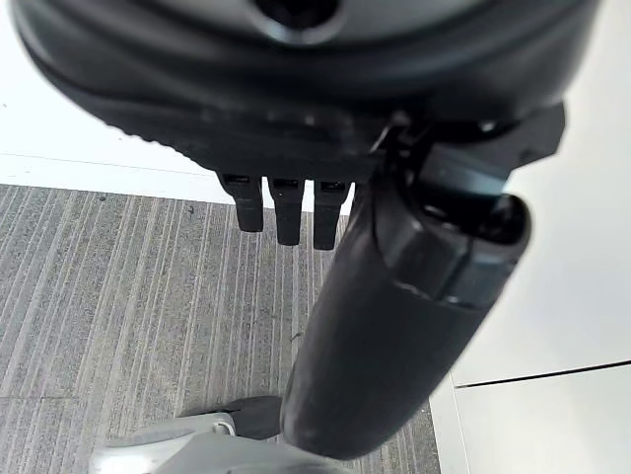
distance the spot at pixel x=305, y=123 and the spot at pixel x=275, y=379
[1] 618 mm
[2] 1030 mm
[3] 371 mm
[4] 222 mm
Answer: [1] 618 mm
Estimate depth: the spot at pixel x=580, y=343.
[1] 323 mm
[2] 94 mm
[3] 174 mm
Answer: [1] 323 mm
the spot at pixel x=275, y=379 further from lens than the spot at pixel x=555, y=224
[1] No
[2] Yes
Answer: [2] Yes
